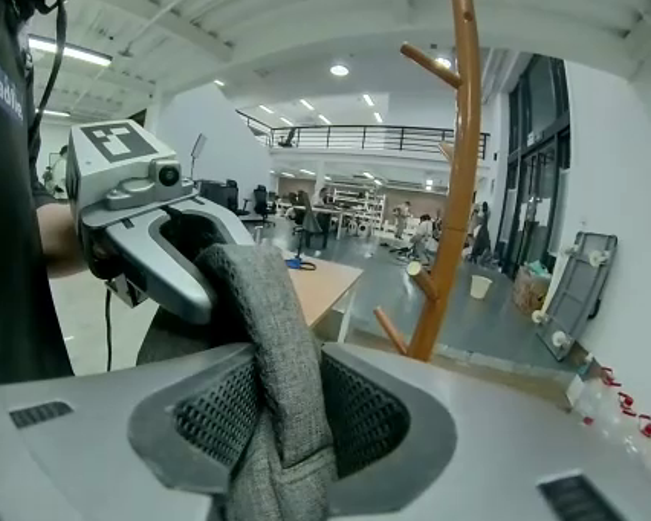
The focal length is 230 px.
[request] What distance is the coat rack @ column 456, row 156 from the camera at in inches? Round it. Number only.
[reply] 10
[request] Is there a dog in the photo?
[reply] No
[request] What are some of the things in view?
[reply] Grey cloth, grippers, wooden stand, table, scissors, office chairs, cart, plastic bottles
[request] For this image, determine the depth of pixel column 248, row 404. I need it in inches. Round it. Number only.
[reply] 4
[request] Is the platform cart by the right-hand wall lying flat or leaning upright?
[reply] Leaning upright
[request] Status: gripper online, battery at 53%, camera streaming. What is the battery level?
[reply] 53%
